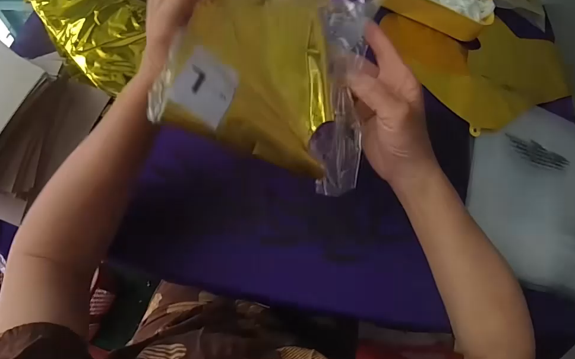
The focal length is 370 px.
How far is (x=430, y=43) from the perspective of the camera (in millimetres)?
473

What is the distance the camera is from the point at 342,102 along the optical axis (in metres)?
0.30

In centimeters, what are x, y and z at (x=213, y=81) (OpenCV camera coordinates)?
(-4.7, -6.3, 22.5)

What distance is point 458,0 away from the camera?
0.44 m

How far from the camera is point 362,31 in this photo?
0.32m

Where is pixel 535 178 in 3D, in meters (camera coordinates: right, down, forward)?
(0.329, 0.001, 0.400)

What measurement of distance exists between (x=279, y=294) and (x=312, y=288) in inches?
1.42

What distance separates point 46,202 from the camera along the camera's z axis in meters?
0.25

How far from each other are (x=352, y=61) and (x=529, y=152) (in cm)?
29.8

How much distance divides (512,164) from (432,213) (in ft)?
0.62

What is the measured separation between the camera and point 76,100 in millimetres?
368

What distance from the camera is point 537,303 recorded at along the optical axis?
0.36m

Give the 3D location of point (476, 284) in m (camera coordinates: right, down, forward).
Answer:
(0.174, 0.094, 0.290)

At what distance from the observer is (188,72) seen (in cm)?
21.5

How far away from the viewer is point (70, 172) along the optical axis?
263 mm
